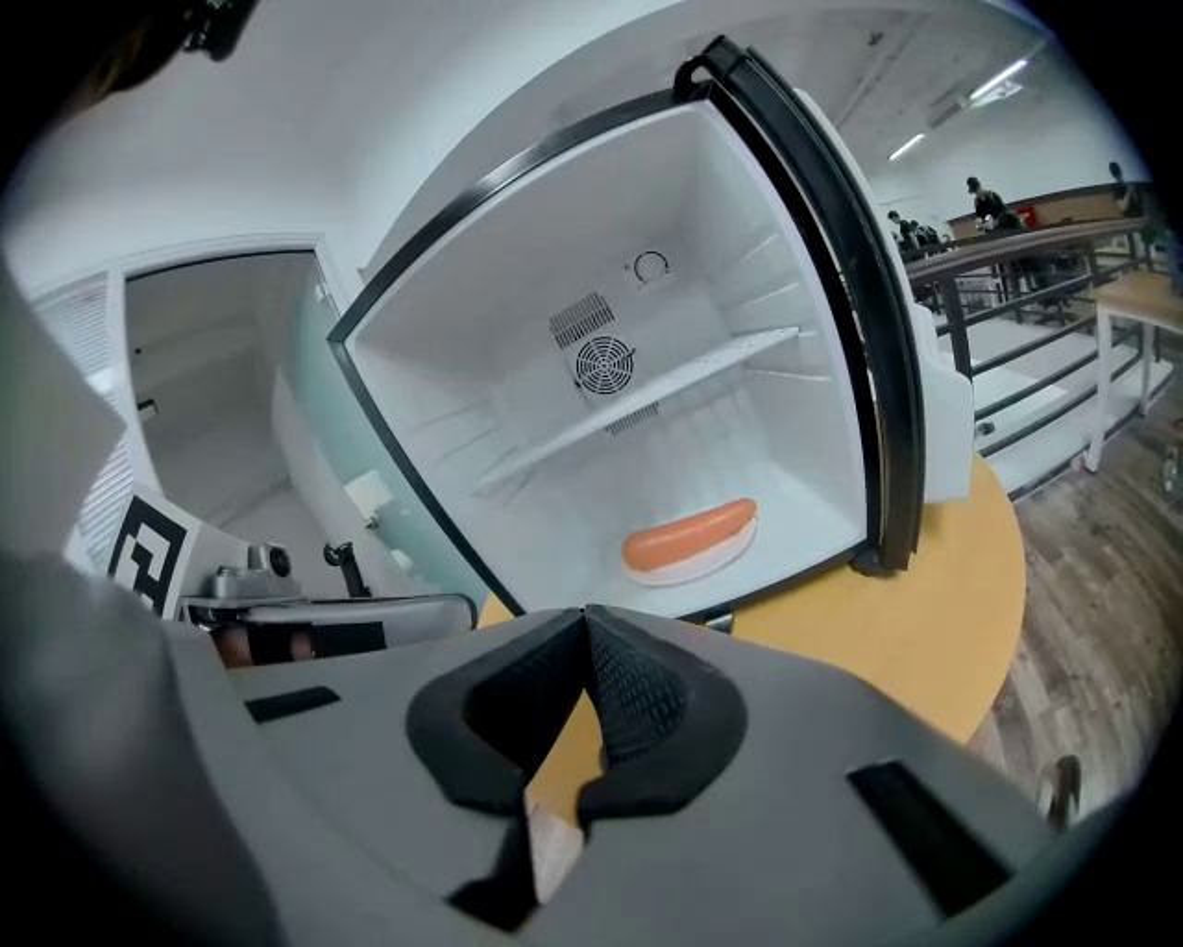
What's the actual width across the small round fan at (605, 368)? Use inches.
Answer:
3.4 in
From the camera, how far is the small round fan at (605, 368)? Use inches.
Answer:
15.3 in
